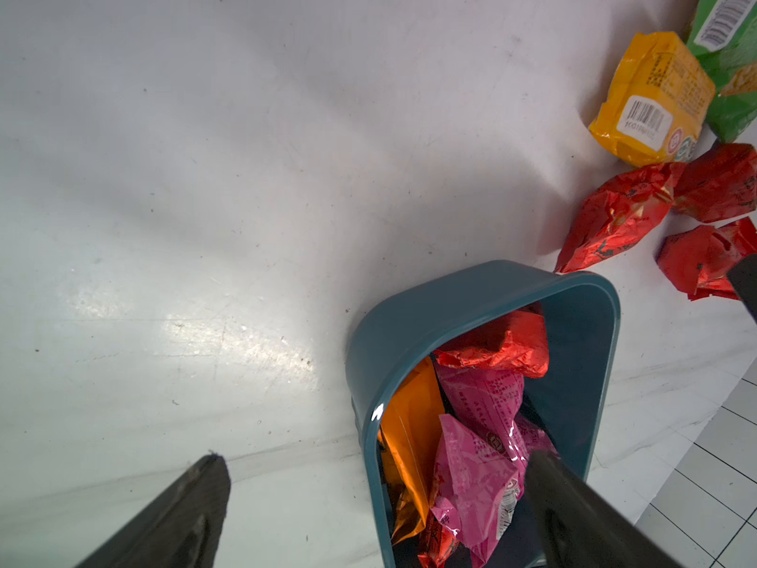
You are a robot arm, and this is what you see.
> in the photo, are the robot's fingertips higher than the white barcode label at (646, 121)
No.
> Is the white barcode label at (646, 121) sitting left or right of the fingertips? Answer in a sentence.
Relative to the gripper, the white barcode label at (646, 121) is on the right.
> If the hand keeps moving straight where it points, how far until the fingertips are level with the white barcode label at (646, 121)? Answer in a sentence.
Ignoring sideways offset, the white barcode label at (646, 121) is ahead of the fingertips along the tool axis by 14.4 centimeters.
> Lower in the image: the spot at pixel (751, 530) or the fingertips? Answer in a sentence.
The spot at pixel (751, 530) is lower in the image.
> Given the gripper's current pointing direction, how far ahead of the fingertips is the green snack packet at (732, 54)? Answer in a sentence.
The approach-axis offset between the TCP and the green snack packet at (732, 54) is 16.7 centimeters.
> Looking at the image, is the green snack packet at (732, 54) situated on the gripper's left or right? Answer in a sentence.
Horizontally, the green snack packet at (732, 54) is offset from the gripper to the right.
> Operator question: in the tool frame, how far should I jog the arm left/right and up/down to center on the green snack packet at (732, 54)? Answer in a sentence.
Aligning the claw with the green snack packet at (732, 54) in the gripper frame takes 22.6 centimeters to the right and 11.8 centimeters up.
